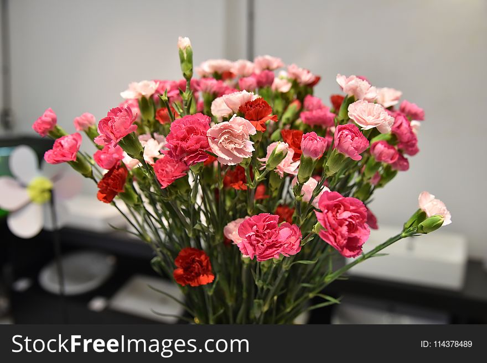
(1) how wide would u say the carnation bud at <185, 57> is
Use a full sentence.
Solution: Edge to edge, the carnation bud at <185, 57> spans 1.2 cm.
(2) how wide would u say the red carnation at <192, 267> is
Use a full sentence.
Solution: Edge to edge, the red carnation at <192, 267> spans 3.6 cm.
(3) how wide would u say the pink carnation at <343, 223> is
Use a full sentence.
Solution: Edge to edge, the pink carnation at <343, 223> spans 5.0 cm.
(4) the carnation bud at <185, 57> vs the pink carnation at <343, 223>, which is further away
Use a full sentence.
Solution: Between the carnation bud at <185, 57> and the pink carnation at <343, 223>, the one lying at greater depth is the carnation bud.
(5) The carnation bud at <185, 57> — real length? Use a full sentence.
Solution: The span of the carnation bud at <185, 57> along its longest direction is 3.9 cm.
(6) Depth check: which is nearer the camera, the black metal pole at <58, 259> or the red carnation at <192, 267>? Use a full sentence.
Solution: Checking the black metal pole at <58, 259> against the red carnation at <192, 267>, the one with less depth is the red carnation.
